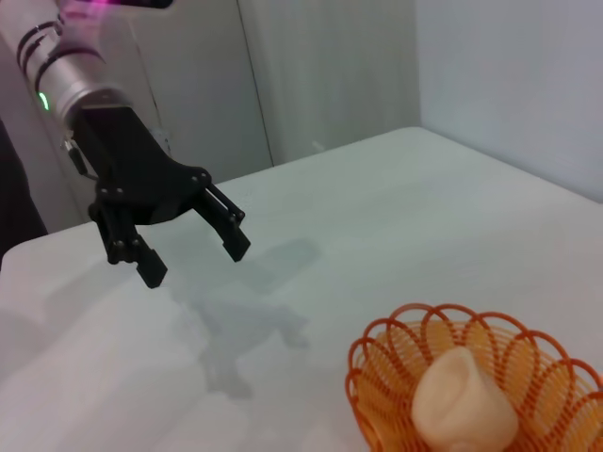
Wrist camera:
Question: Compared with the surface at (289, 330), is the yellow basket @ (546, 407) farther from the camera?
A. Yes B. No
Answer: B

